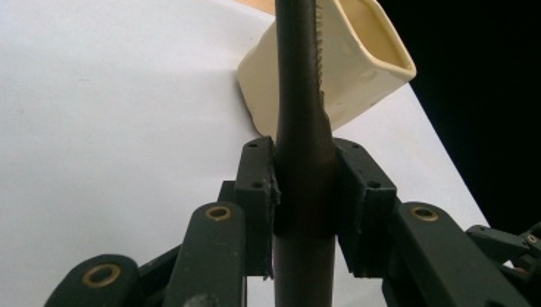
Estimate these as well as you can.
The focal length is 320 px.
<question>Which lies at a shorter distance from the camera: pixel 56,15 or the handle at 306,175?</question>
<answer>Going with the handle at 306,175.</answer>
<question>From the camera's point of view, is pixel 424,50 more than 81 cm away? Yes or no?</question>
<answer>Yes.</answer>
<question>distance camera pixel 405,27</question>
<answer>It's 122.0 cm away.</answer>
<question>How far is the handle at 306,175 from pixel 55,11?</question>
<answer>21.1 cm</answer>
<question>What's the z-distance of pixel 537,244 from the camera?</question>
<answer>Its depth is about 19.8 cm.</answer>
<question>Which is nearer in depth, pixel 55,11 or pixel 324,295?</question>
<answer>Pixel 324,295, it seems.</answer>
<question>Estimate the camera's range to pixel 524,118.</question>
<answer>95.6 cm.</answer>
